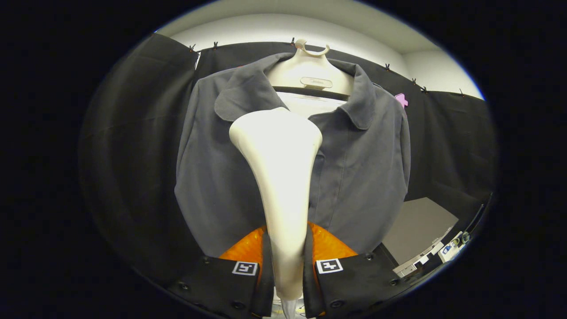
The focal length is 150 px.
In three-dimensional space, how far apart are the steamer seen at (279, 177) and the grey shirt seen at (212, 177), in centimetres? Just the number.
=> 13.4
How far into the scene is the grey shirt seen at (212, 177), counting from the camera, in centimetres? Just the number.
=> 19.8
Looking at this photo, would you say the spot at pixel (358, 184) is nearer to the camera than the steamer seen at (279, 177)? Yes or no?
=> No.
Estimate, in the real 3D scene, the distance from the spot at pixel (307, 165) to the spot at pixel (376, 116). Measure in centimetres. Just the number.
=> 19.2
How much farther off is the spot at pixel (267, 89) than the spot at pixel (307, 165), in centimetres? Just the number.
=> 4.2
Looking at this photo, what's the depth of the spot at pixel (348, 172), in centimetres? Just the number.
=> 22.0
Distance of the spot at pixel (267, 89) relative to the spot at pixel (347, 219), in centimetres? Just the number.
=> 27.6
